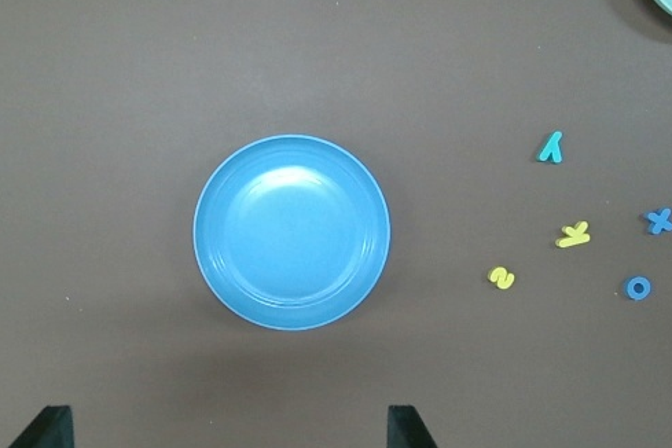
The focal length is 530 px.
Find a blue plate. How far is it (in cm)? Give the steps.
Pixel: (292, 232)
Endpoints: (222, 163), (360, 301)
Apparent span = sqrt((360 - 222)^2 + (301 - 163)^2) = 195 px
True span ≈ 19.7 cm
Depth = focal length * true span / apparent span = 530 * 19.7 / 195 = 53.5 cm
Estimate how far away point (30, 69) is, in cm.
54.4
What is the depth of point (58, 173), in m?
0.552
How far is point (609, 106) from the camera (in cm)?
55.3
